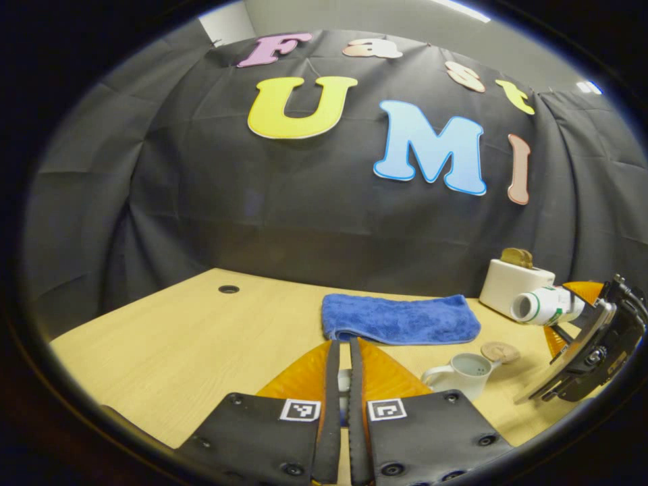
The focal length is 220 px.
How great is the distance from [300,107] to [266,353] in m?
0.761

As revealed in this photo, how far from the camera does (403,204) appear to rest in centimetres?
63.1

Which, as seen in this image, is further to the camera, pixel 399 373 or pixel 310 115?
pixel 310 115

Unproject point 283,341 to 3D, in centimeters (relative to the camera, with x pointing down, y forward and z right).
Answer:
(19.7, 34.8, -7.6)

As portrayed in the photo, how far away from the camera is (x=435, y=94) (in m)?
0.554

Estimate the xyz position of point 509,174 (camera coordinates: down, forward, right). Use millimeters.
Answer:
(-314, 568, 708)

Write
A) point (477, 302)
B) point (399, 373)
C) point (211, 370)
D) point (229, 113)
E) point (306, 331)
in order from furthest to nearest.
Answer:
point (477, 302), point (229, 113), point (306, 331), point (211, 370), point (399, 373)

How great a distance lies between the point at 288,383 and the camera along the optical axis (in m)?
0.081

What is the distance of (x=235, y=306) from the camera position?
18.21 inches

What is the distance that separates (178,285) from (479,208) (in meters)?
0.994

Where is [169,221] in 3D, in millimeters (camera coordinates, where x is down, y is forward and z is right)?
(-92, 638, -562)

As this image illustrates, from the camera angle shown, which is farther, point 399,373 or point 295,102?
point 295,102

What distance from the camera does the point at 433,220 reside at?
24.69 inches

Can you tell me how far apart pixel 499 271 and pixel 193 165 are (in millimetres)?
1096

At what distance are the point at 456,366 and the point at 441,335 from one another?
0.192 meters

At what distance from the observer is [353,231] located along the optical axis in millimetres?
660

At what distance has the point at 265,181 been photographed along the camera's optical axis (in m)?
0.639

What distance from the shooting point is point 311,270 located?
0.698 meters

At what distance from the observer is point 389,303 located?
0.512 meters

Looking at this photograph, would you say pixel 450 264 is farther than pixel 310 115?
Yes

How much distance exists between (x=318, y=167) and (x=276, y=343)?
552mm

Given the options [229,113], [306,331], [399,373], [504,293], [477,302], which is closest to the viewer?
[399,373]

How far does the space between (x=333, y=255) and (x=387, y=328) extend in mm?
341
